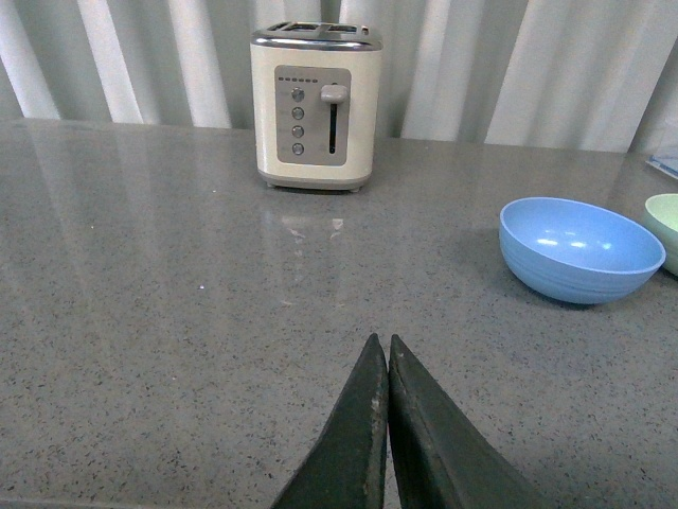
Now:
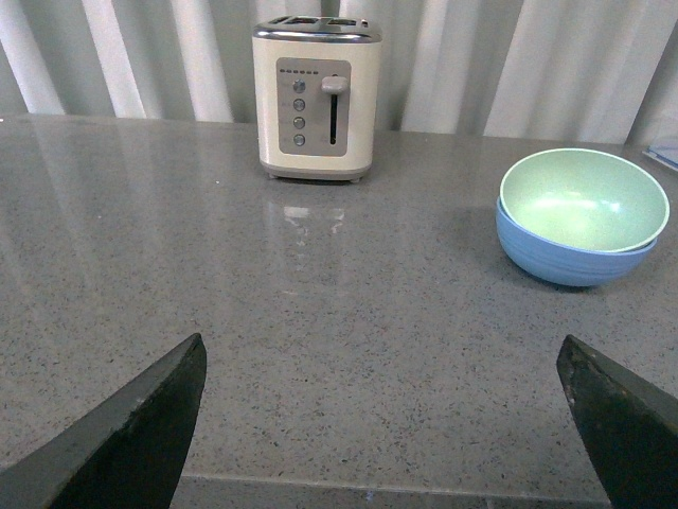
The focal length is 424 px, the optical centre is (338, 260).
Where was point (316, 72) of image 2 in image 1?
[315, 80]
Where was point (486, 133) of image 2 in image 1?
[488, 140]
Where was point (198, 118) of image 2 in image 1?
[196, 124]
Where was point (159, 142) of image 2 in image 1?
[155, 148]
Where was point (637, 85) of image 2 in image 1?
[639, 94]
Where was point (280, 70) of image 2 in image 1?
[278, 78]
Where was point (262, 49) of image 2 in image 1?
[260, 56]
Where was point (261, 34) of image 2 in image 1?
[259, 41]
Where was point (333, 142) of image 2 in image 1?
[332, 151]
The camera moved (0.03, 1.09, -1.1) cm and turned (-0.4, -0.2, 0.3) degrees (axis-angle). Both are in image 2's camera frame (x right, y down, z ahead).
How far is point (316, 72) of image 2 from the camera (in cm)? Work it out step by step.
In image 1: (315, 80)
Lens distortion: small
Corrected for the turn = (315, 80) rotated by (0.4, 0.2, -0.3) degrees = (315, 77)
Disparity in y = 77 - 72 = 5 px, too small to triangulate
Depth ≈ 46.8 cm
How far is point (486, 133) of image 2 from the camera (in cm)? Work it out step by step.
In image 1: (488, 140)
Lens distortion: small
Corrected for the turn = (488, 140) rotated by (0.4, 0.2, -0.3) degrees = (489, 136)
Disparity in x = 489 - 486 = 3 px, too small to triangulate
Depth ≈ 78.6 cm
